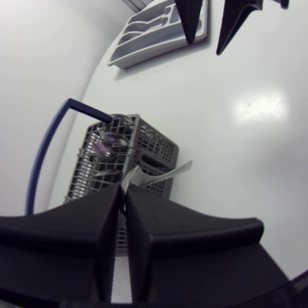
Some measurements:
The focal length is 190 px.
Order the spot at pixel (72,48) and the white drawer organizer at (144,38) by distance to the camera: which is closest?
The white drawer organizer at (144,38).
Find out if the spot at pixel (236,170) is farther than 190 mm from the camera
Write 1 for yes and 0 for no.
1
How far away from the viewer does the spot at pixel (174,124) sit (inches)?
15.6 in.
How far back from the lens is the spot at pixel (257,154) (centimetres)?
26.8 cm.
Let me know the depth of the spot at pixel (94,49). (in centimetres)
84.4 cm.
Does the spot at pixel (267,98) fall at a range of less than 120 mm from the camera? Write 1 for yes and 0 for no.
0
